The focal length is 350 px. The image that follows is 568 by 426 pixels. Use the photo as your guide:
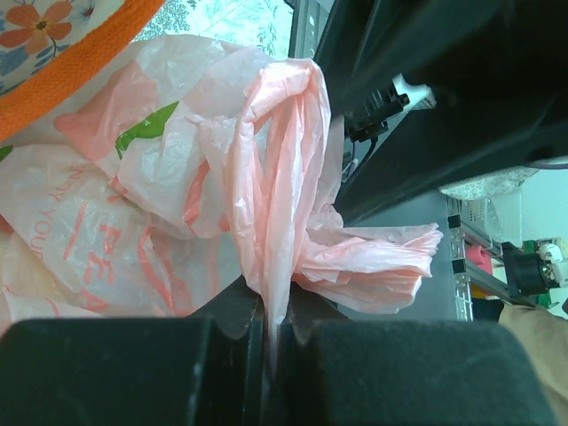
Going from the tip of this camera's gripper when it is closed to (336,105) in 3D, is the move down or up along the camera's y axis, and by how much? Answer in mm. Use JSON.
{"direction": "up", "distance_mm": 55}

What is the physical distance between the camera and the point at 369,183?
151 millimetres

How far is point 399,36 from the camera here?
0.107m

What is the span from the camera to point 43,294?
195mm

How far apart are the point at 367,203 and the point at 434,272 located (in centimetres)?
63.3

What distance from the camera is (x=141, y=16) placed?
0.154m

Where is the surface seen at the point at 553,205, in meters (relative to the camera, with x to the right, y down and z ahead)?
(1.331, -0.052, 1.655)

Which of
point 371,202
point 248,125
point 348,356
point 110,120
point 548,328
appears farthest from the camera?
point 548,328

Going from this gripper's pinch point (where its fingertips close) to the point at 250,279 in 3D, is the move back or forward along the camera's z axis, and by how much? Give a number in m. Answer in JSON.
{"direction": "back", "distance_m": 0.057}

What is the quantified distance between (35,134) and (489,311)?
1.074 m

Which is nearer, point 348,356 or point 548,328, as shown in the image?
point 348,356

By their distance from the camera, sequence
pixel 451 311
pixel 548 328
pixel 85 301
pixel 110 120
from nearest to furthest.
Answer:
pixel 85 301 < pixel 110 120 < pixel 451 311 < pixel 548 328

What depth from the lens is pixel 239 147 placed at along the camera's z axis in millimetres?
89

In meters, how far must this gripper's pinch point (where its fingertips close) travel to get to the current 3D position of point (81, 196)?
0.134

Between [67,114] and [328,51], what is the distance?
0.586 ft

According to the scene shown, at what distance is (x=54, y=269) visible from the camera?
19.0 cm

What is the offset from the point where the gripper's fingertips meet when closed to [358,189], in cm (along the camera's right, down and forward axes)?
(3.7, -3.0, 0.4)

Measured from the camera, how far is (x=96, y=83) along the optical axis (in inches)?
8.93

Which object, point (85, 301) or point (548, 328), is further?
point (548, 328)

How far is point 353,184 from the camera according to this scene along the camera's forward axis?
158 millimetres

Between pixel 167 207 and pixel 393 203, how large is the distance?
118mm

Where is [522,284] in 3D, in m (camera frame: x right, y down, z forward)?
(0.635, 0.176, 0.890)

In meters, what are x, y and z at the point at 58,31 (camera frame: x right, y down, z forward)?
(-0.129, -0.109, 0.203)

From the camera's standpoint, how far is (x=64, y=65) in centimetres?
16.8

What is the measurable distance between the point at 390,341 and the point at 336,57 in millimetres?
126

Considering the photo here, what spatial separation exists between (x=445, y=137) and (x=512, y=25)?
0.043 metres

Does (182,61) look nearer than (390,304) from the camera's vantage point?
No
